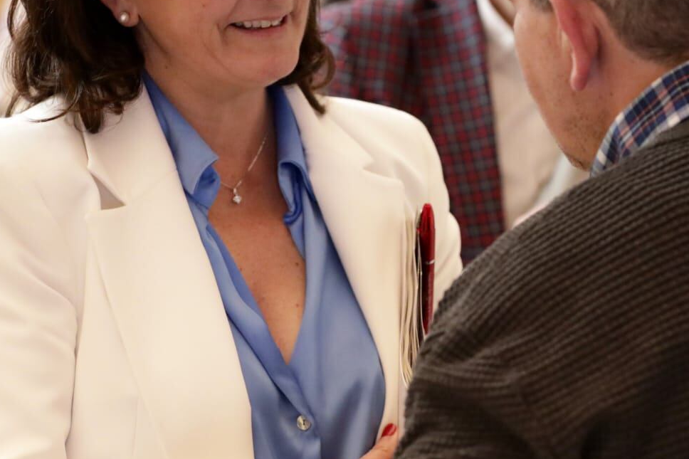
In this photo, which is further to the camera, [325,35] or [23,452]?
[325,35]

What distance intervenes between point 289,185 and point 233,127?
115 millimetres

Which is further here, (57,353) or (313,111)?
(313,111)

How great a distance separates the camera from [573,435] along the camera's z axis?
1.28 m

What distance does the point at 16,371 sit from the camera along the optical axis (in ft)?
5.78

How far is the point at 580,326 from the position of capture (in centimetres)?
130

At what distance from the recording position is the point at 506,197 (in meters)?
2.73

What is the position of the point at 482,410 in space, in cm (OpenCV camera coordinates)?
(12, 16, 130)

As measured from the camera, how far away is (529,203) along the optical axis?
8.96 feet

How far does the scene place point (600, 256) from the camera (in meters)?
1.31

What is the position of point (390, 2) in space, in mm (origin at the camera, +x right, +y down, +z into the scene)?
(87, -432, 2784)

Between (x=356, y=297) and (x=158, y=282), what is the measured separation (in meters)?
0.30

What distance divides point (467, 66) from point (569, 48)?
126 cm

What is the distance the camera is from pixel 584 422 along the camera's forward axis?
1.28 m

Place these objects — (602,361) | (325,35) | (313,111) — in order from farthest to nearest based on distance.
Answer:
1. (325,35)
2. (313,111)
3. (602,361)

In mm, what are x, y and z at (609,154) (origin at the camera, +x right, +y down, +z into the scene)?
(260, -73, 1431)

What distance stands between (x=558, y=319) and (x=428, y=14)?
61.1 inches

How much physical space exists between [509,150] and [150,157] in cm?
95

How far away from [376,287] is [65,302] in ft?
1.45

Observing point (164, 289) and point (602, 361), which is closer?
point (602, 361)

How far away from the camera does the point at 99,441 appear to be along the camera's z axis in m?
1.82

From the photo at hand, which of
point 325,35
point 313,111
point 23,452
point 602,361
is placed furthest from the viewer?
point 325,35

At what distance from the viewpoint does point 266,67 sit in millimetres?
1996
